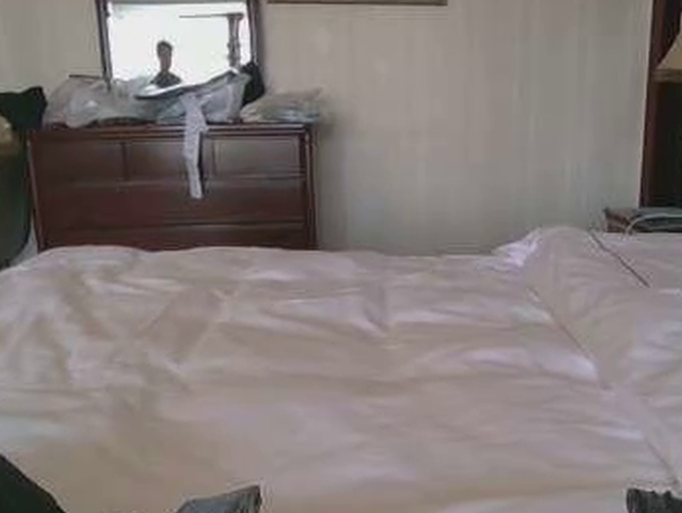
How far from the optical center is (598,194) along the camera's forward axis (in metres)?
3.77

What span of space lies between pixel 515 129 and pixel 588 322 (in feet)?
9.16

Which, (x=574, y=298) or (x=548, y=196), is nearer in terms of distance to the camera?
(x=574, y=298)

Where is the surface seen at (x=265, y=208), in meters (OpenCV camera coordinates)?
(-0.313, -0.198, 3.314)

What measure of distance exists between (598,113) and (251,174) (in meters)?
1.70

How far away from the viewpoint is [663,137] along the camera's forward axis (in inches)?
141.16

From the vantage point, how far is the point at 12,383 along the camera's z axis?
977mm

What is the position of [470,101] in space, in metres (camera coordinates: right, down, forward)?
(0.619, -0.733, 3.710)

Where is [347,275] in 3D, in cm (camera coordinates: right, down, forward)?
(1.6, 4.0, 159.2)

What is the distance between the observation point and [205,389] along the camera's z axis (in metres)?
0.94

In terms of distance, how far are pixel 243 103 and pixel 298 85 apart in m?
0.38

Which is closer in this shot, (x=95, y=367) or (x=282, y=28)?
(x=95, y=367)

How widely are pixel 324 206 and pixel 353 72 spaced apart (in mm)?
642

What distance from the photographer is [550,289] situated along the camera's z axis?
52.87 inches

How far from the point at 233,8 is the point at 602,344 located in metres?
3.00

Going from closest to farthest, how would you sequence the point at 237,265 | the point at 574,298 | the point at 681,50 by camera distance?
the point at 574,298 < the point at 237,265 < the point at 681,50

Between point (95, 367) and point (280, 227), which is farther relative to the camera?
point (280, 227)

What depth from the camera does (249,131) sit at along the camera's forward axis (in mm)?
3255

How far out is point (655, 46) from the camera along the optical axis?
3.57 meters

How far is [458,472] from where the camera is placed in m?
0.69

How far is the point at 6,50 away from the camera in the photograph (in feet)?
12.14

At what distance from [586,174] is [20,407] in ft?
10.91

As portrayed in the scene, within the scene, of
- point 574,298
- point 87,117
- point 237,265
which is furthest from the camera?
point 87,117
